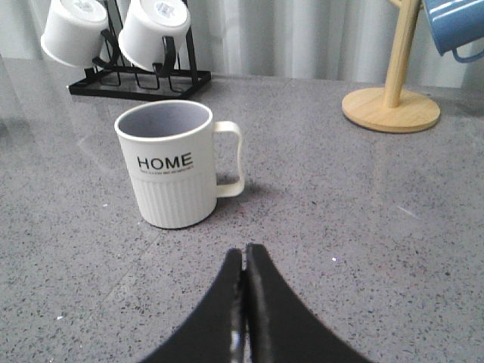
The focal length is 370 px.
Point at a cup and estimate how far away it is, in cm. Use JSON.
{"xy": [150, 125], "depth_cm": 35.5}
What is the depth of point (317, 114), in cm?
54.0
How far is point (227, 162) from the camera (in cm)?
44.0
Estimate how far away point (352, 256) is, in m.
0.303
